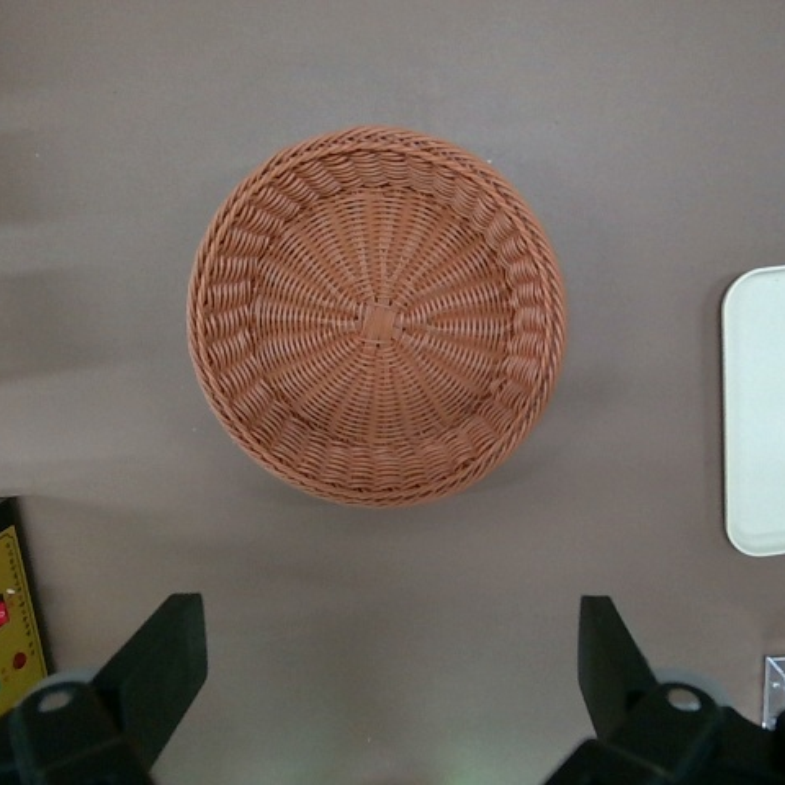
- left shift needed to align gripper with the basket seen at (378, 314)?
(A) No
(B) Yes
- (B) Yes
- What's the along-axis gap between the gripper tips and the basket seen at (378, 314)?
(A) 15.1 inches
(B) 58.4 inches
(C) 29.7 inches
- (A) 15.1 inches
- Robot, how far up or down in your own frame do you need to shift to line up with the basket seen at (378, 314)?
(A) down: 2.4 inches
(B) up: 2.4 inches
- (B) up: 2.4 inches
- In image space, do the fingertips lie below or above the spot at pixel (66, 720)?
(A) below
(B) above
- (B) above
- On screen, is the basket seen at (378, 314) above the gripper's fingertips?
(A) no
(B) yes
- (B) yes
